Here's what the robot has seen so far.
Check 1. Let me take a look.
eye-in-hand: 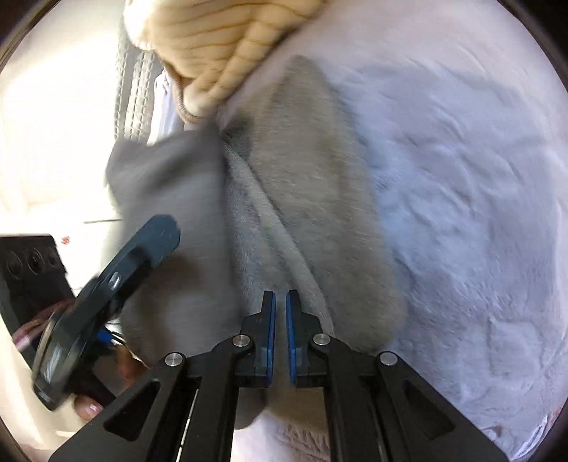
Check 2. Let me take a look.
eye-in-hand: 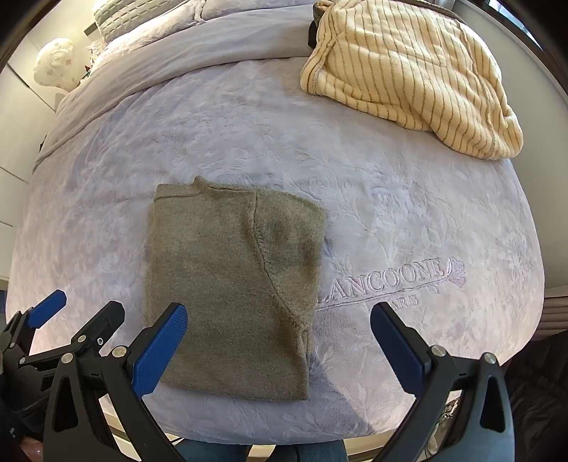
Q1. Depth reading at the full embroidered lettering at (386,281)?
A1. Around 0.270 m.

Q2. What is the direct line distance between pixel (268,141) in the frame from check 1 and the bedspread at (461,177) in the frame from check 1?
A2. Around 0.117 m.

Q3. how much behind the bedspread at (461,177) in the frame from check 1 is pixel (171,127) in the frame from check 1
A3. Around 0.388 m.

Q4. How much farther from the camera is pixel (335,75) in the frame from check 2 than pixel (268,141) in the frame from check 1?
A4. 0.188 m.

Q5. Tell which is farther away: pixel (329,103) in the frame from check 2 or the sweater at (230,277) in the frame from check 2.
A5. Pixel (329,103) in the frame from check 2.

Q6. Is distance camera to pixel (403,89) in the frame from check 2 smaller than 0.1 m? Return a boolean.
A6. False

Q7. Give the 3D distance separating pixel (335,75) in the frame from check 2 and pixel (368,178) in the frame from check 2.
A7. Around 0.224 m.

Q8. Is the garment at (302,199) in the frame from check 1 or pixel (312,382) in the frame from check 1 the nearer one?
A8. Pixel (312,382) in the frame from check 1.

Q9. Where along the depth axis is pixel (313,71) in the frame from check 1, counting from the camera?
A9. Around 0.097 m.

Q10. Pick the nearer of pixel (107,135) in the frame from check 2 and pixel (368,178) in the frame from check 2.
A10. Pixel (368,178) in the frame from check 2.

